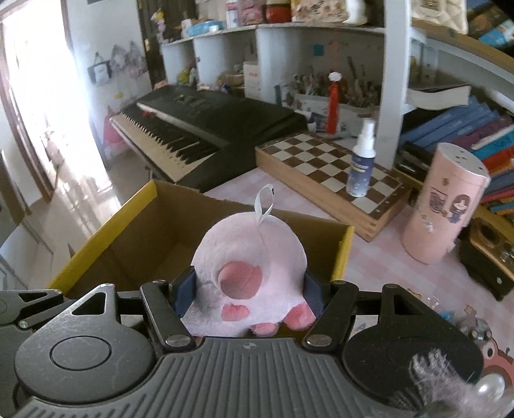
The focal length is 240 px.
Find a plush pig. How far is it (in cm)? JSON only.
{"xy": [251, 254], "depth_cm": 10.8}
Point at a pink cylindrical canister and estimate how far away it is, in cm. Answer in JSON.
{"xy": [443, 206], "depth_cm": 22.4}
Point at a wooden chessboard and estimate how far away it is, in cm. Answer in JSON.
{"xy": [324, 174], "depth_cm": 38.7}
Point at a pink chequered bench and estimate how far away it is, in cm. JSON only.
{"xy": [379, 254], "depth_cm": 30.9}
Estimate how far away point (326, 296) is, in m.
0.091
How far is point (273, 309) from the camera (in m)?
0.111
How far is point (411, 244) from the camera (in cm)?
29.3
